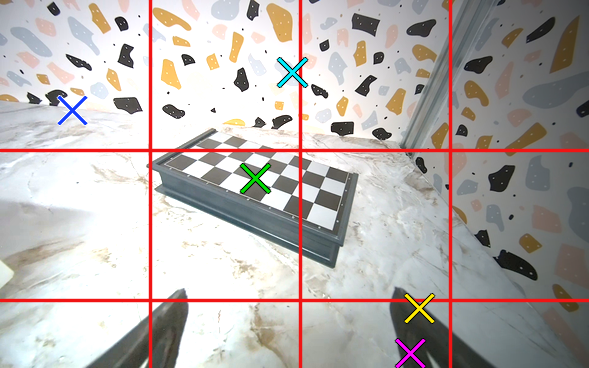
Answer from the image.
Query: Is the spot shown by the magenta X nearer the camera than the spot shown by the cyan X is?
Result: Yes.
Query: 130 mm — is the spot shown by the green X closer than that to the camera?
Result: No.
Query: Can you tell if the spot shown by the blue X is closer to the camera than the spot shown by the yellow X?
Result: No.
